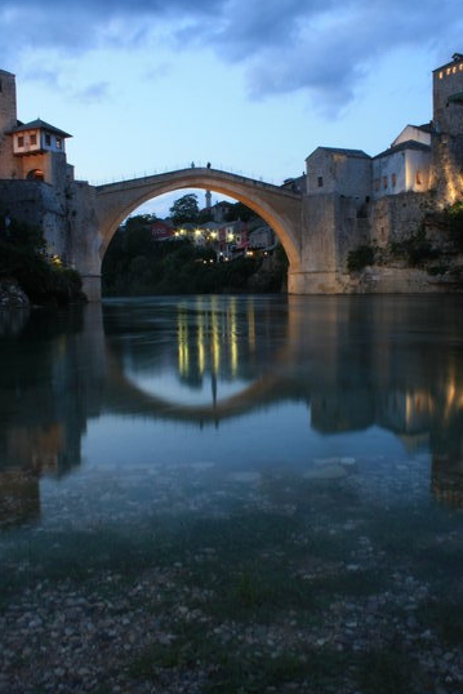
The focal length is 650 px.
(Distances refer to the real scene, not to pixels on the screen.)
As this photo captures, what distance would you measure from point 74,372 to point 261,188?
123 ft

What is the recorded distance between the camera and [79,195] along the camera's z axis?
36749 millimetres

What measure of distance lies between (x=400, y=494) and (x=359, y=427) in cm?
153

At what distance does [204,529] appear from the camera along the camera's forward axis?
107 inches

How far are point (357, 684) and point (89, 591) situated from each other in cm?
96

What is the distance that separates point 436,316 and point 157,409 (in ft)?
45.0

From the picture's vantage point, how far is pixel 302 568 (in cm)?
235

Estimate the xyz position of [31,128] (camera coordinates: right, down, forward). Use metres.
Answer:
(-10.86, -11.87, 35.47)

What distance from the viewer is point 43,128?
117ft

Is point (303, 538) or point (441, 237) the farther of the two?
point (441, 237)

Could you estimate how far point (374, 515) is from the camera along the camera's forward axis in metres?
2.87

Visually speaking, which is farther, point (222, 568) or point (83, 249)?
point (83, 249)

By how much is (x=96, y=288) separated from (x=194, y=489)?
118 feet

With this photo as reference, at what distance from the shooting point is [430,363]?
26.7ft

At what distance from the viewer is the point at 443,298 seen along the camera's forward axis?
2974cm

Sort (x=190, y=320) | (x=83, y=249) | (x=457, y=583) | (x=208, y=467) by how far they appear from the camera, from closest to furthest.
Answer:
(x=457, y=583), (x=208, y=467), (x=190, y=320), (x=83, y=249)

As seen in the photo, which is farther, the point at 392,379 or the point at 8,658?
the point at 392,379

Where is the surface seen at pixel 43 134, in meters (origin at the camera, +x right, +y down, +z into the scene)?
(-10.31, -11.61, 35.75)

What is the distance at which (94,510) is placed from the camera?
3.00 metres

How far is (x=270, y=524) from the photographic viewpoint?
278cm

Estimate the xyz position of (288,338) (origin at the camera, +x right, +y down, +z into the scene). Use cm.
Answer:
(106, -16, 1208)

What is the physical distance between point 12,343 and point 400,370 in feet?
23.0

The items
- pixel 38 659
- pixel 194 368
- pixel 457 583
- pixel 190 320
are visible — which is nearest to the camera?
pixel 38 659
